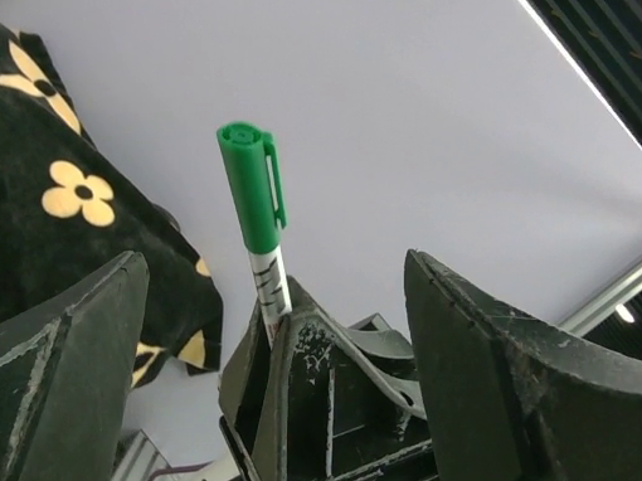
Q1. How much jaw opening does the marker require?
A1. ~0.013 m

Q2. How far away from the viewer does the marker sit?
A2. ~0.143 m

